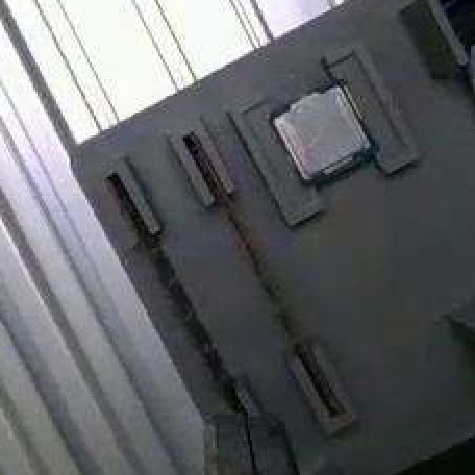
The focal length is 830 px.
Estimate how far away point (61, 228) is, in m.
0.367
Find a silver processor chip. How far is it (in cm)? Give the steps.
Pixel: (321, 132)
Opposite edges: (303, 96), (340, 169)
Apparent size = sqrt((340 - 303)^2 + (169 - 96)^2) = 82 px
True size: about 3.5 cm
Depth = focal length * true size / apparent size = 830 * 3.5 / 82 = 35.4 cm
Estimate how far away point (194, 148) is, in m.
0.344
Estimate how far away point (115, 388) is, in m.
0.369
